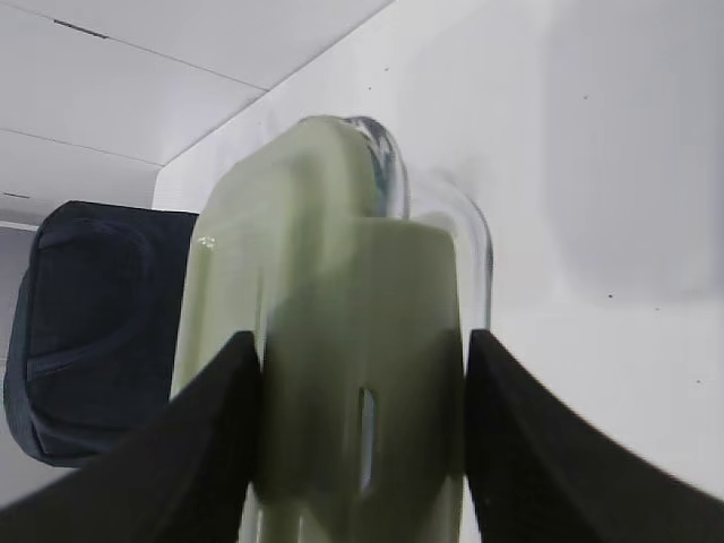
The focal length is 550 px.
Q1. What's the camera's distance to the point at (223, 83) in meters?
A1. about 0.602 meters

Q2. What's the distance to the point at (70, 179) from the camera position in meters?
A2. about 1.006 meters

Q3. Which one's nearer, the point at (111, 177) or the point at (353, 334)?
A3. the point at (353, 334)

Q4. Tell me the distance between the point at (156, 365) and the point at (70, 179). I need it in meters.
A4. about 0.689 meters

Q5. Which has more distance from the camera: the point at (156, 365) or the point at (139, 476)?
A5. the point at (156, 365)

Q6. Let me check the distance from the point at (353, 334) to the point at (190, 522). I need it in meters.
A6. about 0.035 meters

